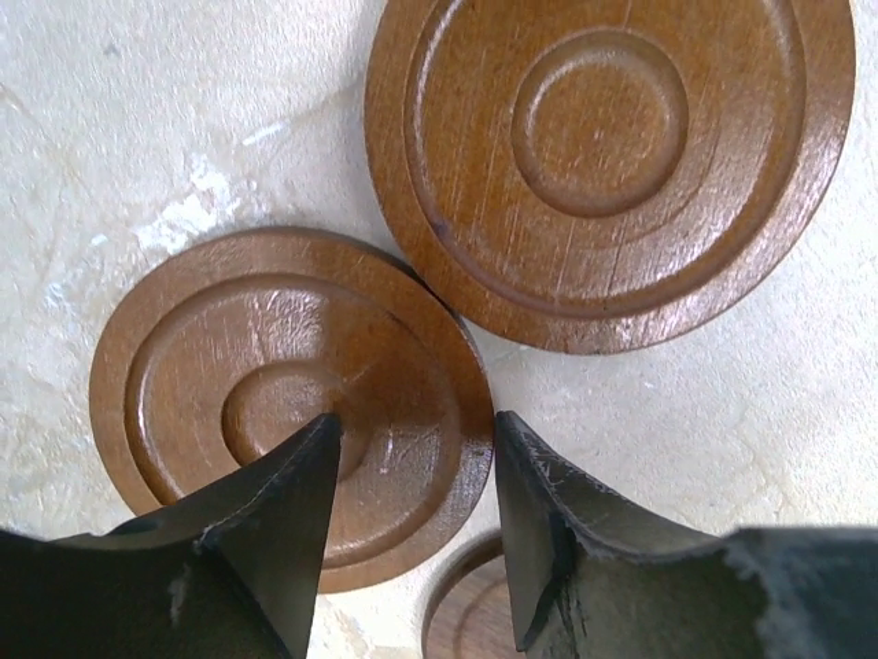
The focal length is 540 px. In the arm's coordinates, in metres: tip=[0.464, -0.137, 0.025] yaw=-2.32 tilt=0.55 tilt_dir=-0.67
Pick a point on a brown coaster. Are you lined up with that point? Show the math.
Brown coaster: at (261, 357)
Going straight down, the gripper lands at: (416, 423)
Gap right in the image ≈ -0.040 m
Gap up in the image ≈ 0.020 m
Image right, in the arm's axes = (cos(yaw), sin(yaw)) = (cos(-2.32), sin(-2.32)) = (-0.681, -0.732)
Image up, in the arm's axes = (-sin(yaw), cos(yaw)) = (0.732, -0.681)
Move = gap right * image right + gap up * image up = -0.040 * (-0.681, -0.732) + 0.020 * (0.732, -0.681) = (0.042, 0.016) m
New position = tip + move = (0.464, -0.137) + (0.042, 0.016) = (0.506, -0.121) m
Distance to move = sqrt(0.042^2 + 0.016^2) = 0.045 m
Lined up (within 0.02 m)? 0.045 >= 0.02, so no
